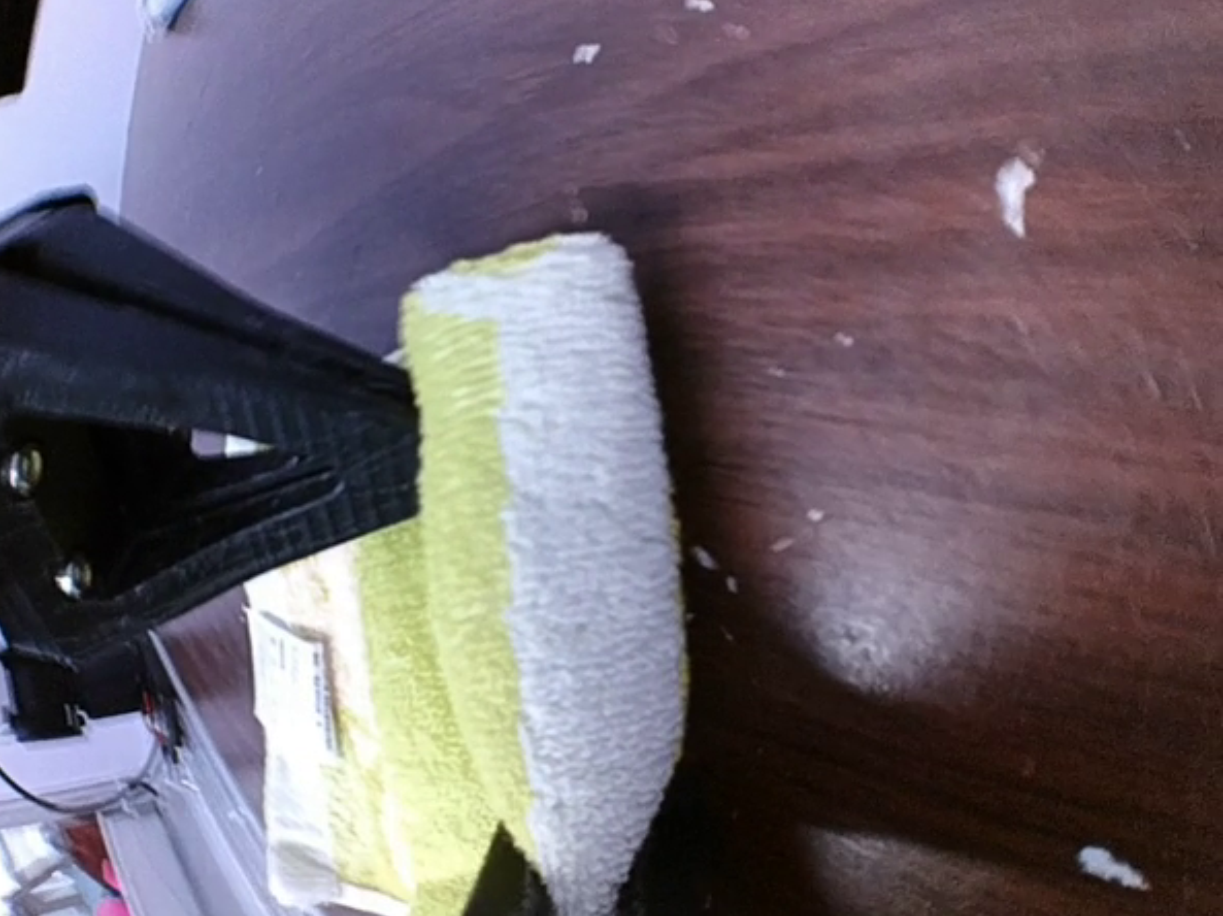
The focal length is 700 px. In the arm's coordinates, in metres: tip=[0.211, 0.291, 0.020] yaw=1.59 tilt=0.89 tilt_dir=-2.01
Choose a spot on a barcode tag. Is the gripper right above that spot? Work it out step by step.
Barcode tag: pixel (289, 669)
Where the gripper would land: (632, 800)
Error right in the picture ~ -0.069 m
Error up in the picture ~ 0.008 m
Picture right, in the arm's axes = (cos(yaw), sin(yaw)) = (cos(1.59), sin(1.59)) = (-0.019, 1.000)
Picture up, in the arm's axes = (-sin(yaw), cos(yaw)) = (-1.000, -0.019)
Move = error right * picture right + error up * picture up = -0.069 * (-0.019, 1.000) + 0.008 * (-1.000, -0.019) = (-0.007, -0.069) m
Goal = tip + move = (0.211, 0.291) + (-0.007, -0.069) = (0.204, 0.222) m
Distance to move = sqrt((-0.007)**2 + (-0.069)**2) = 0.069 m
Lined up (within 0.02 m)? 0.069 >= 0.02, so no
